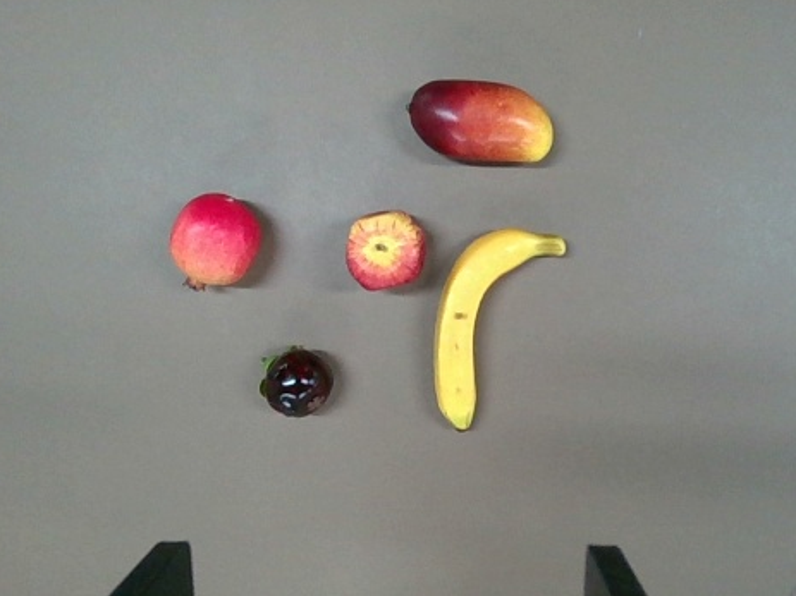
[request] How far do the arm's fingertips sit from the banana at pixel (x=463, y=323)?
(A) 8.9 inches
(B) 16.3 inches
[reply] (B) 16.3 inches
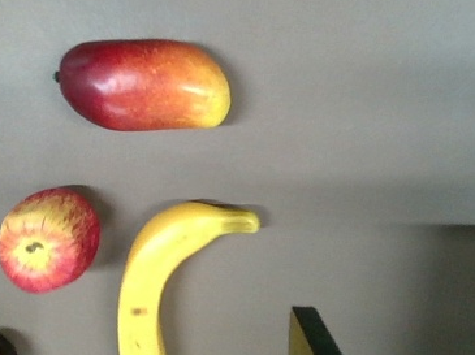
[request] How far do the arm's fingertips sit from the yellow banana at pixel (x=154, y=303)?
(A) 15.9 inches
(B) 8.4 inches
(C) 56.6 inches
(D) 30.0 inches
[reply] (B) 8.4 inches
